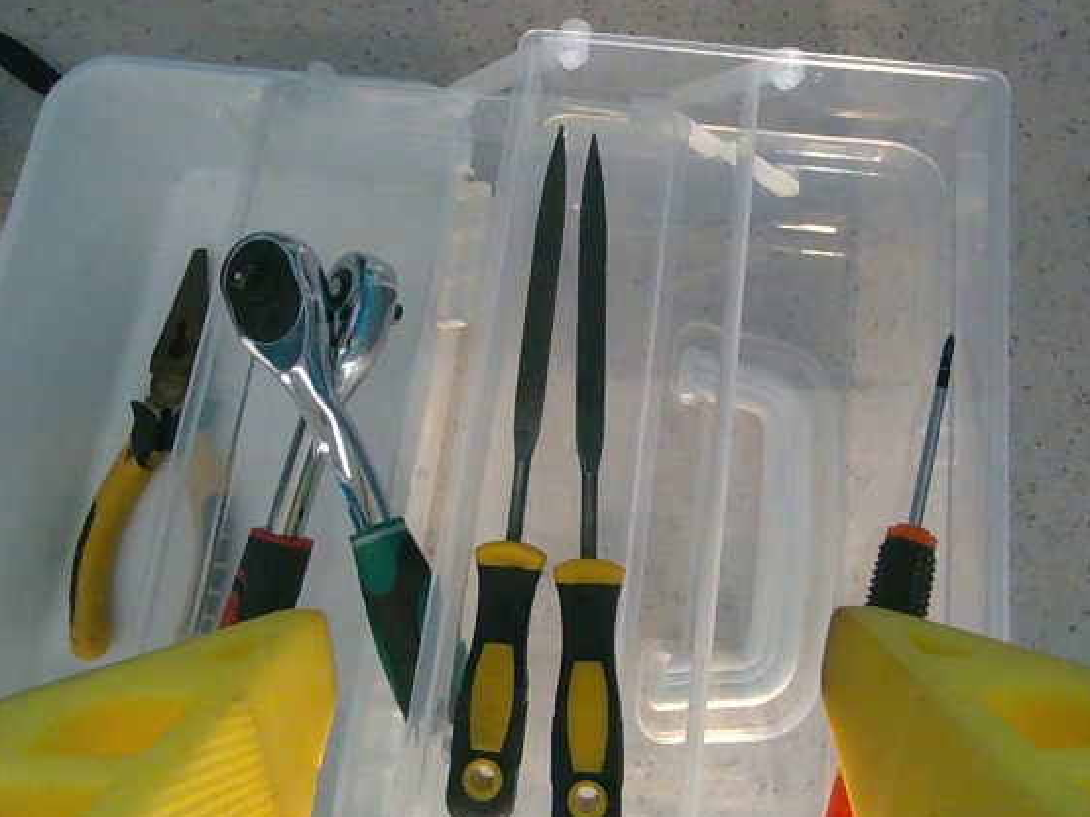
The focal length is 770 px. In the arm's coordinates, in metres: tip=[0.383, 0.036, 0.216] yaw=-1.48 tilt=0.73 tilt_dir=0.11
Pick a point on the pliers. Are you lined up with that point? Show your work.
Pliers: at (115, 501)
Going straight down, the gripper lands at: (585, 616)
Error right in the picture: about -0.181 m
Error up in the picture: about 0.039 m
Picture right, in the arm's axes = (cos(yaw), sin(yaw)) = (cos(-1.48), sin(-1.48)) = (0.091, -0.996)
Picture up, in the arm's axes = (-sin(yaw), cos(yaw)) = (0.996, 0.091)
Move = error right * picture right + error up * picture up = -0.181 * (0.091, -0.996) + 0.039 * (0.996, 0.091) = (0.022, 0.184) m
Target = tip + move = (0.383, 0.036) + (0.022, 0.184) = (0.405, 0.220) m
Distance to move = sqrt(0.022^2 + 0.184^2) = 0.185 m
Lined up (within 0.02 m)? 0.185 >= 0.02, so no
